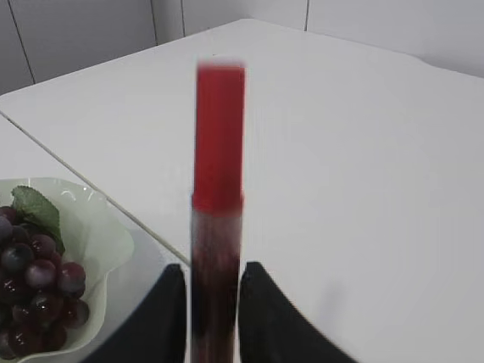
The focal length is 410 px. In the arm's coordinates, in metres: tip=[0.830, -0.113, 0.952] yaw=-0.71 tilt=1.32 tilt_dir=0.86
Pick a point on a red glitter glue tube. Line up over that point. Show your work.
Red glitter glue tube: at (217, 198)
Spot straight below the gripper: (210, 275)
Error right in the image ≈ 0.001 m
Error up in the image ≈ -0.004 m
Image right, in the arm's axes = (cos(yaw), sin(yaw)) = (cos(-0.71), sin(-0.71)) = (0.758, -0.652)
Image up, in the arm's axes = (-sin(yaw), cos(yaw)) = (0.652, 0.758)
Move = error right × image right + error up × image up = 0.001 × (0.758, -0.652) + (-0.004) × (0.652, 0.758) = (-0.002, -0.004) m
New position = tip + move = (0.830, -0.113) + (-0.002, -0.004) = (0.828, -0.117) m
Distance to move = √((-0.002)² + (-0.004)²) = 0.004 m
Lined up before moving (within 0.02 m)? 0.004 < 0.02, so yes
